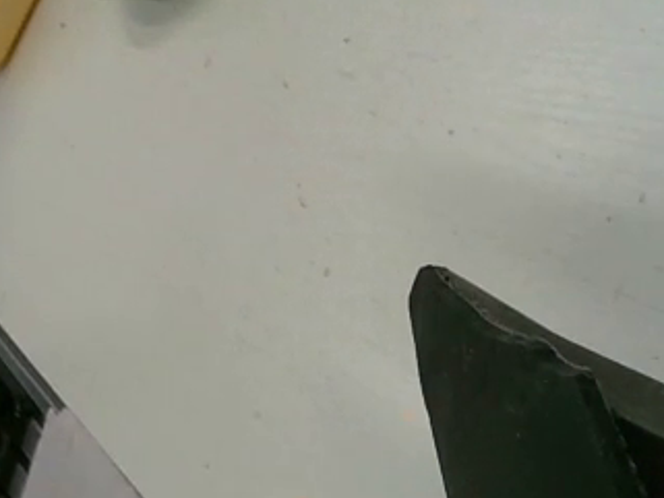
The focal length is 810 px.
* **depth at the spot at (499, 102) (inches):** 10.5
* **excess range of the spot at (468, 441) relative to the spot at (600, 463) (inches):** 1.6
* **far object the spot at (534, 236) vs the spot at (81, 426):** spot at (81, 426)
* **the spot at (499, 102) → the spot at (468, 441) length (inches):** 6.6
